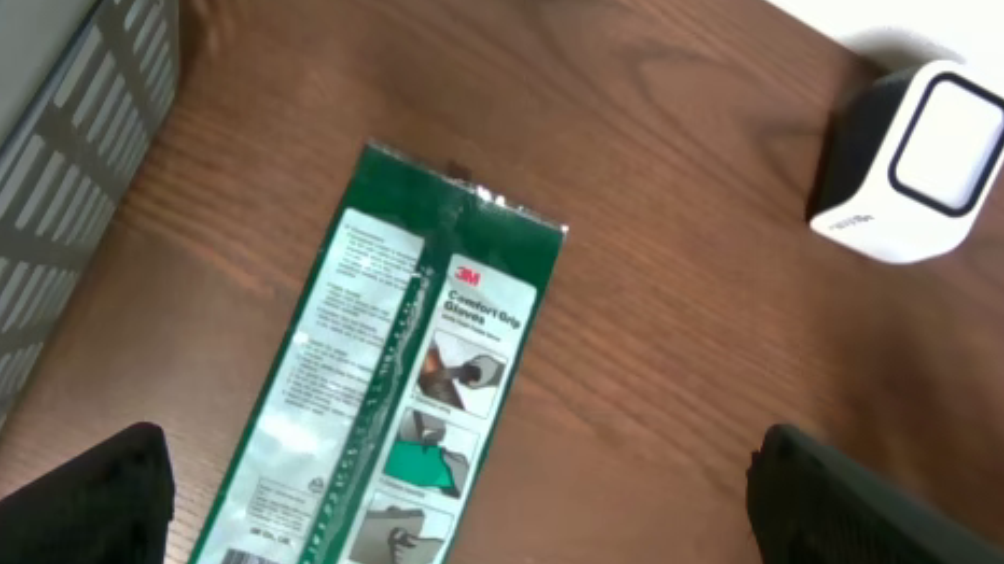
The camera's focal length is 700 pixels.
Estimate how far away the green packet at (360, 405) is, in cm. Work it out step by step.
True size ≈ 13.6 cm
Endpoints: (272, 368), (485, 457)
Apparent size = √((485 - 272)² + (457 - 368)²) = 231 px
Distance = focal length · true size / apparent size = 700 · 13.6 / 231 = 41.2 cm
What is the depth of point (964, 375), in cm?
52.9
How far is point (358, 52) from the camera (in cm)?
45.0
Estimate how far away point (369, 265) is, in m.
0.421
